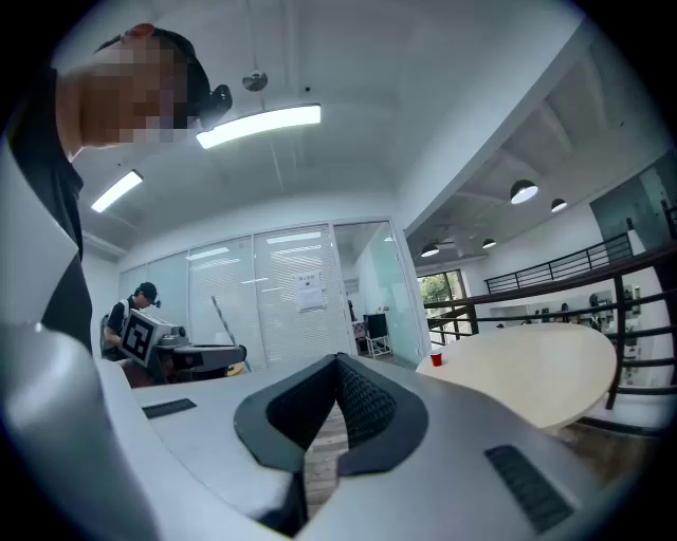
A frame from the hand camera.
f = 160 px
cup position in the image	(434, 359)
